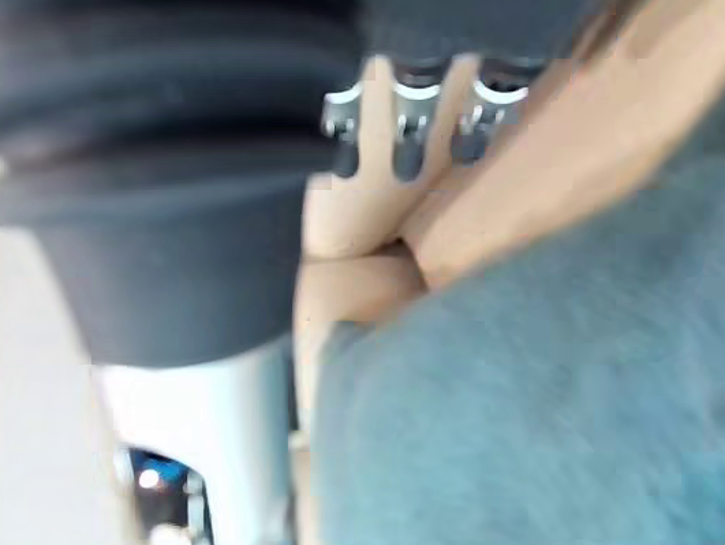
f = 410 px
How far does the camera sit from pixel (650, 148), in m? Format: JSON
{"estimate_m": 0.184}

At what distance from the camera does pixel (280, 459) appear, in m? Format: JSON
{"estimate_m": 0.139}

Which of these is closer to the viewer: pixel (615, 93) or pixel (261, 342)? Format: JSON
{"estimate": "pixel (261, 342)"}

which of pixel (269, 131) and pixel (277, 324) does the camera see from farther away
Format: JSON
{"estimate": "pixel (277, 324)"}

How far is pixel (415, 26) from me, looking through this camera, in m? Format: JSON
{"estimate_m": 0.069}

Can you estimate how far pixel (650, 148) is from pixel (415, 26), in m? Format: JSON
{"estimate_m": 0.163}

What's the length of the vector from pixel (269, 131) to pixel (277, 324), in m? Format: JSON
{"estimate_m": 0.057}

